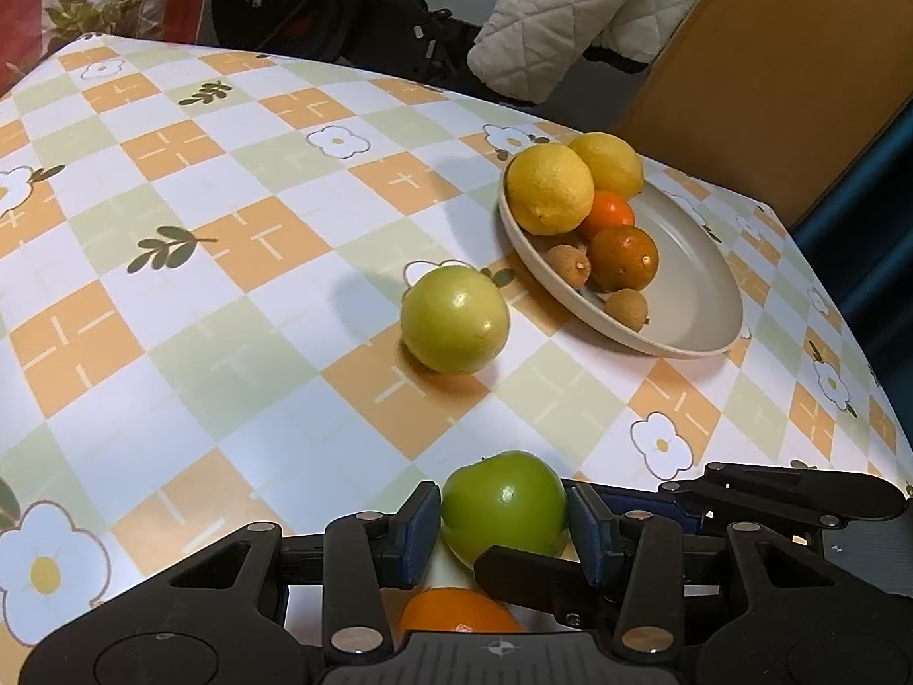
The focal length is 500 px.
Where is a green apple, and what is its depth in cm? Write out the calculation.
Pixel: (453, 314)
Edge pixels: (400, 319), (509, 319)
Size in the image = 509 - 400 = 109 px
Real size ≈ 4.6 cm
Distance = focal length * real size / size in the image = 500 * 4.6 / 109 = 21.1 cm
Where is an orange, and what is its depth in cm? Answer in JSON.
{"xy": [611, 209], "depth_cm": 30.6}
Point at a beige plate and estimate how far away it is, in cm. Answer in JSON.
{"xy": [691, 295], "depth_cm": 35.0}
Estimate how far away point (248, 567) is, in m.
0.08
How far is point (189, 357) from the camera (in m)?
0.18
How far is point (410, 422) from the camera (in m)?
0.21
